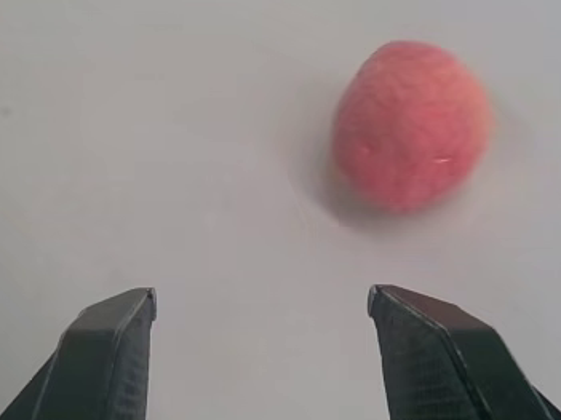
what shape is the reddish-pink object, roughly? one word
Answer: Round
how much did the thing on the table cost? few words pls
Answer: Can't tell from the photo
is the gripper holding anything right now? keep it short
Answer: No, it's empty
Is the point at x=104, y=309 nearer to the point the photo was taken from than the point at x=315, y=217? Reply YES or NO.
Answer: YES
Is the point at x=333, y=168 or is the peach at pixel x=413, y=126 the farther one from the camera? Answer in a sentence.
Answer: Between the point at x=333, y=168 and the peach at pixel x=413, y=126, the greater distance from the camera belongs to the point at x=333, y=168.
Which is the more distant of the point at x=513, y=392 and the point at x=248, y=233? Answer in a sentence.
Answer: For the point at x=513, y=392 versus the point at x=248, y=233, the deeper object is the point at x=248, y=233.
